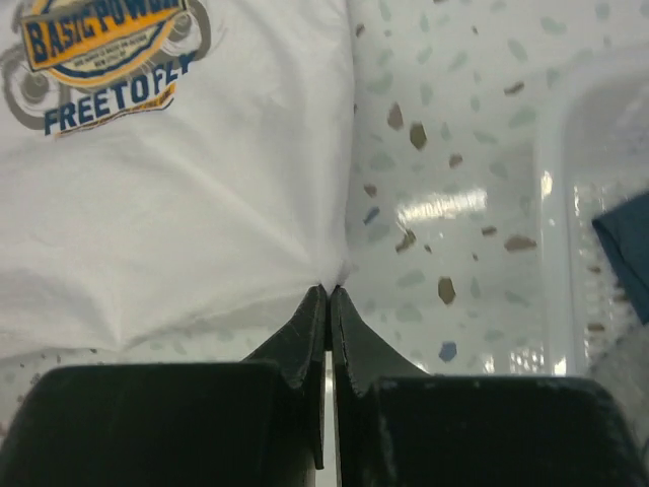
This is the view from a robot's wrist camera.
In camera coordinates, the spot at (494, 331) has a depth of 0.290 meters.
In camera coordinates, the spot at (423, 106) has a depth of 0.304 meters.
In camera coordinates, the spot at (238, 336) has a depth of 0.323 meters.
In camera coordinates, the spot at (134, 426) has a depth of 0.031 meters.
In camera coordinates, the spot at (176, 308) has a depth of 0.291 meters.
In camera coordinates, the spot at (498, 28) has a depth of 0.291 meters.
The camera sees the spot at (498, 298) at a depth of 0.289 meters.
